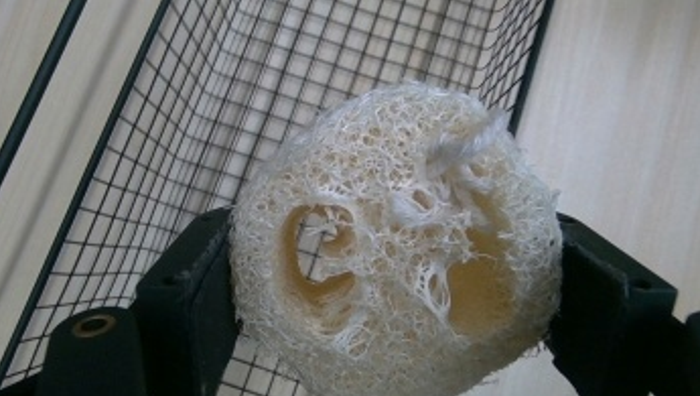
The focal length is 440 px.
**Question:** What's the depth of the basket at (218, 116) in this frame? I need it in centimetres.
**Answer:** 24.5 centimetres

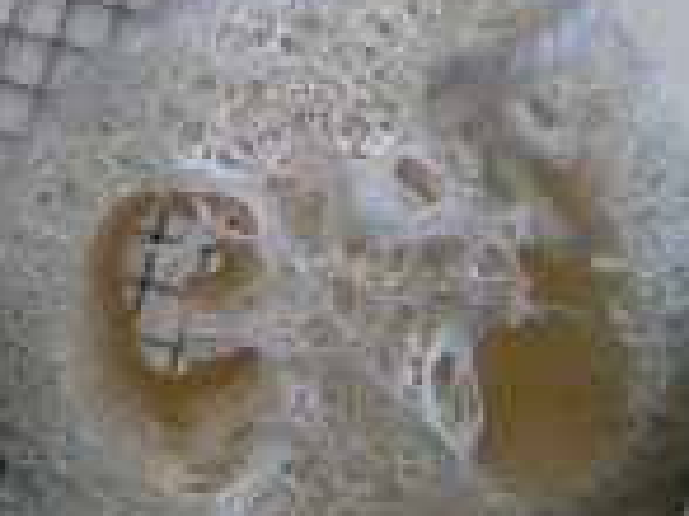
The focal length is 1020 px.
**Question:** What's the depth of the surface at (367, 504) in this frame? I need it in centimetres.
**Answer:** 7.0 centimetres

